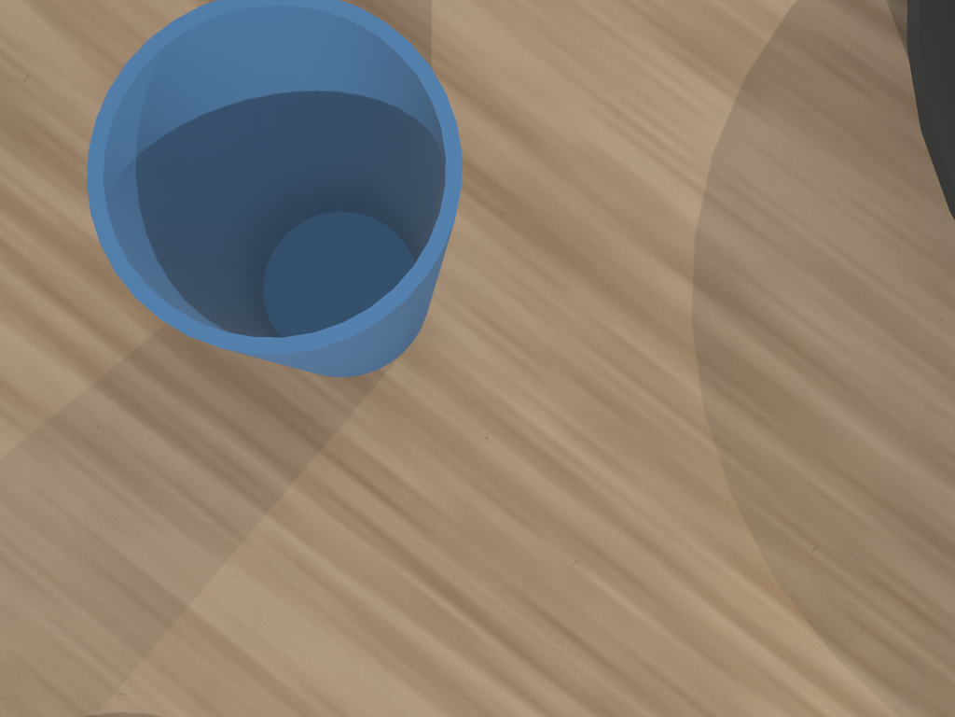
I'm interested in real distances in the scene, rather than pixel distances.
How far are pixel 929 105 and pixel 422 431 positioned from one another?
0.495 feet

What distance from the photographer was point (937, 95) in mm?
319

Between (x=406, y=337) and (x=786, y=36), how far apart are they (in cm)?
14.2

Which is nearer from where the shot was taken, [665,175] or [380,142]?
[380,142]

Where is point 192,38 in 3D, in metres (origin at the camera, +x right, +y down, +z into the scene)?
(-0.053, -0.060, 0.236)

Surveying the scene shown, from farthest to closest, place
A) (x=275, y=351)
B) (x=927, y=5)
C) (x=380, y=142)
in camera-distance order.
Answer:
1. (x=927, y=5)
2. (x=380, y=142)
3. (x=275, y=351)

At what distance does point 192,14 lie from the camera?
0.766 ft

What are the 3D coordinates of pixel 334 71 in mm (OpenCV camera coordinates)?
(-29, -58, 258)

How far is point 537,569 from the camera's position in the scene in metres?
0.333

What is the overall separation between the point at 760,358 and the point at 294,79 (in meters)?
0.149

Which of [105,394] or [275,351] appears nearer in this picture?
[275,351]

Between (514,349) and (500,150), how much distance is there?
55 mm

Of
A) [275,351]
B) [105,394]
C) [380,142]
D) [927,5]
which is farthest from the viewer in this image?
[105,394]

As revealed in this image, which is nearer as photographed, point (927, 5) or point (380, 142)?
point (380, 142)

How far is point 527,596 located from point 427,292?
105 millimetres

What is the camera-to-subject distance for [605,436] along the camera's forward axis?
33.8 centimetres

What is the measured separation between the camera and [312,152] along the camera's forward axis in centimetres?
30.2

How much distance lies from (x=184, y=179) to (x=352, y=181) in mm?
59

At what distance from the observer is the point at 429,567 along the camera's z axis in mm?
333

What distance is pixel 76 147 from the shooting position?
13.74 inches

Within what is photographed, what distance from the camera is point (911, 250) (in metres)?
0.345

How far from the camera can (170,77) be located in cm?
24.2

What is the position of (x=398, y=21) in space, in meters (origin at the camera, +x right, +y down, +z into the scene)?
(-0.022, -0.094, 0.354)
